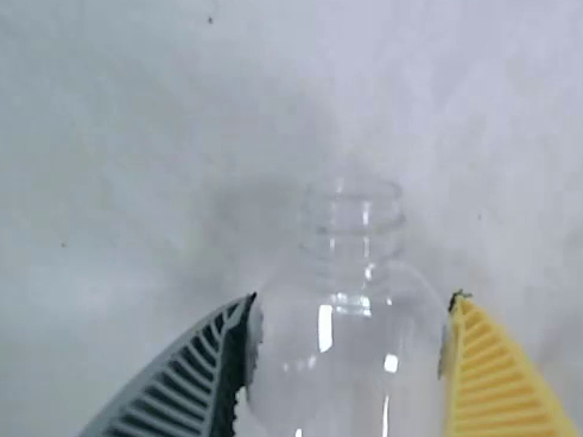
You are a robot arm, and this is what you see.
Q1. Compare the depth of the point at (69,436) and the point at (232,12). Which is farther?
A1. The point at (69,436)

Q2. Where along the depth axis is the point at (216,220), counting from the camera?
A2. About 5.0 in

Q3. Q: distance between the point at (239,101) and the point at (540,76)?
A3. About 2.6 in

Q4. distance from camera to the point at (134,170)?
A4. About 5.0 in

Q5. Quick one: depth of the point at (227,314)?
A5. About 4.5 in

